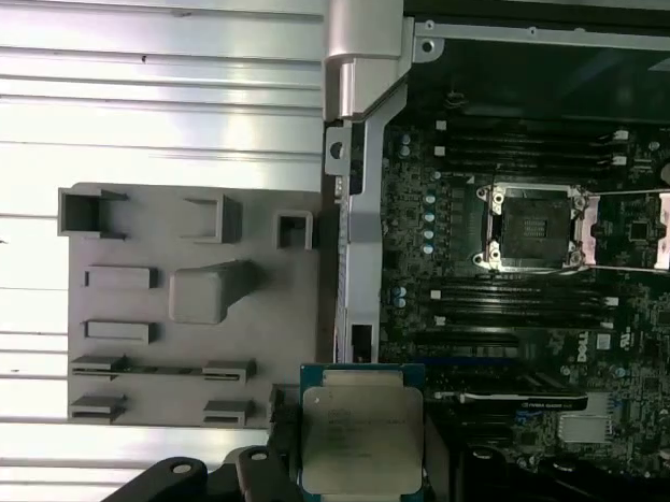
How far is the cpu @ 362,442 from where the picture was taken, in inches? 5.7 in
How far is the point at 146,378 from where the picture was taken, in inches? 14.4 in
How far is the point at 598,166 from where the picture was taken, in inches? 14.0 in
How far is the point at 329,248 from where the picture was taken, in inches? 14.1 in
How far is the point at 266,420 from where the picture was taken, in inches? 14.5 in
How far is the point at 573,174 from where the picture was taken, in inches? 14.1 in
At what distance from the camera does the socket @ 528,224 appear, in inches? 14.1 in
Does the gap between the lens and the point at 452,309 exceed 30 in? no
